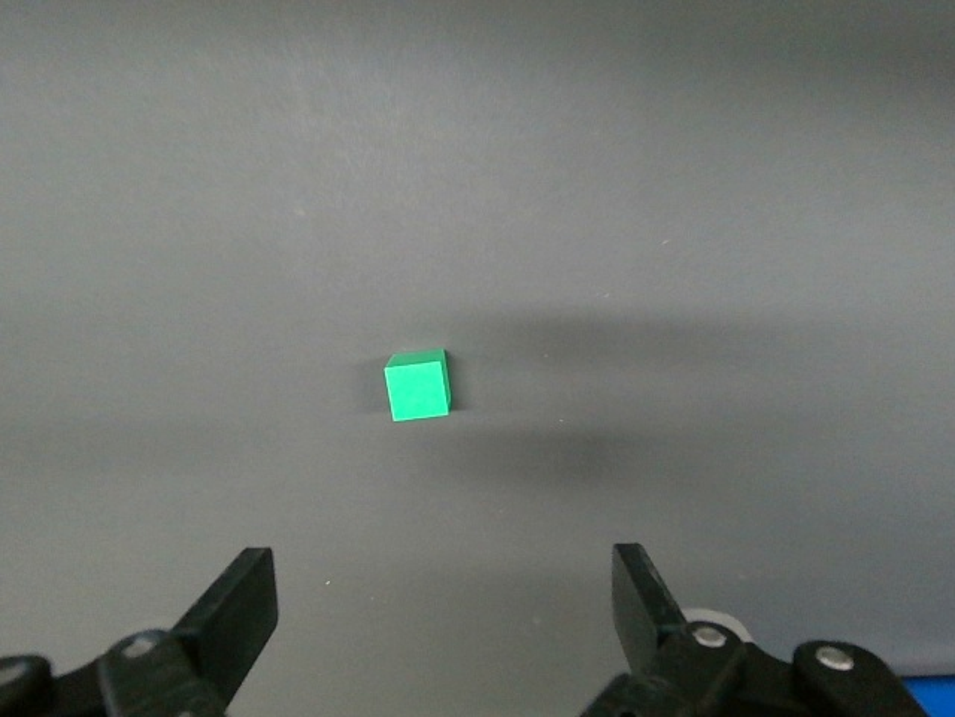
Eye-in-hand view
1. The green cube at x=415, y=377, left of the hand or right of it?
A. left B. right
A
2. Would the gripper still be short of the green cube at x=415, y=377 after advancing 10 centimetres in the direction it points?
A. No B. Yes
B
